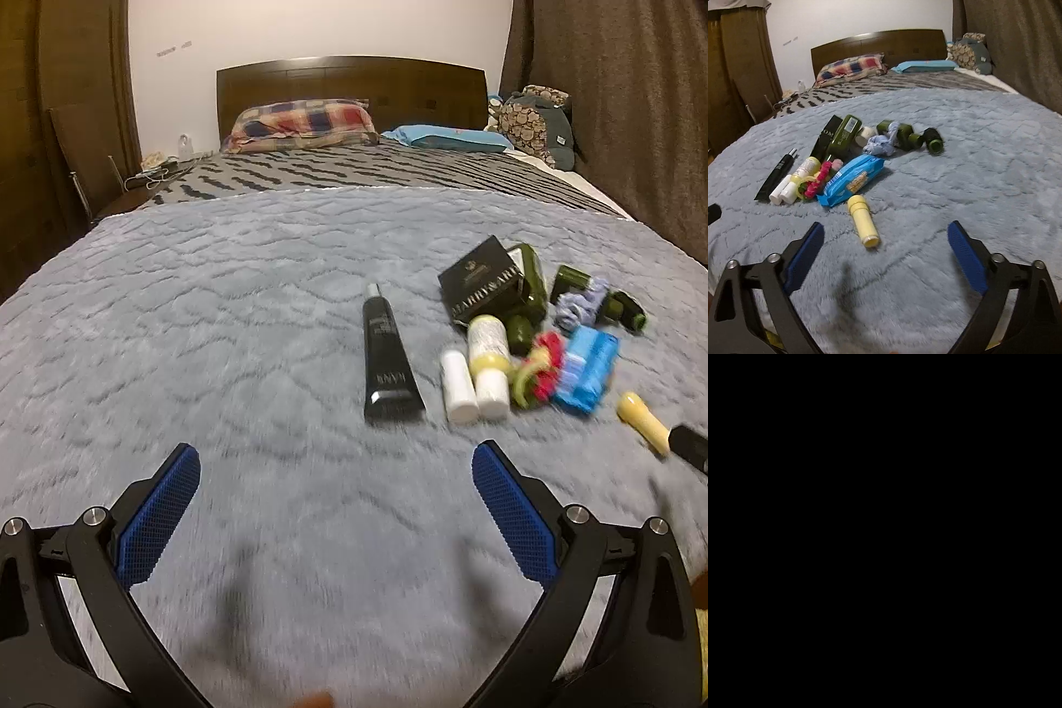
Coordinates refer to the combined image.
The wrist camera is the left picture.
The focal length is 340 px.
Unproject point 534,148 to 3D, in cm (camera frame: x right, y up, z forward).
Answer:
(89.5, 99.9, 124.3)

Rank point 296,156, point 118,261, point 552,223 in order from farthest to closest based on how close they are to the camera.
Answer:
point 296,156 > point 552,223 > point 118,261

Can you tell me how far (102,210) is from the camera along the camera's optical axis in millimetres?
1039

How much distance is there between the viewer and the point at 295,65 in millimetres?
1225

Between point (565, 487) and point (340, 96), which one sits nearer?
point (565, 487)

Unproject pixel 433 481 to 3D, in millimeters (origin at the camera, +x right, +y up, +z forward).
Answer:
(44, -69, 171)

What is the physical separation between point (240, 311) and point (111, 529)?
24.6cm

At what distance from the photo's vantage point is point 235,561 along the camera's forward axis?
0.134 metres

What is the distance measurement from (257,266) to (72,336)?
0.739 ft

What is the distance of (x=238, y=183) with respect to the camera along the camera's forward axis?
0.808 metres

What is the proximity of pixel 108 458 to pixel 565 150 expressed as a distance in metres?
1.816

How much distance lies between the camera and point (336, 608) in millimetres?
122

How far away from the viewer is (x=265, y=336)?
261mm

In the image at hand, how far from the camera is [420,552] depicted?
0.466ft

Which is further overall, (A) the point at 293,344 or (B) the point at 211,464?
(A) the point at 293,344

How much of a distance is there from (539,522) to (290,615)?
119mm

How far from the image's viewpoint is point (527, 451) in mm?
181
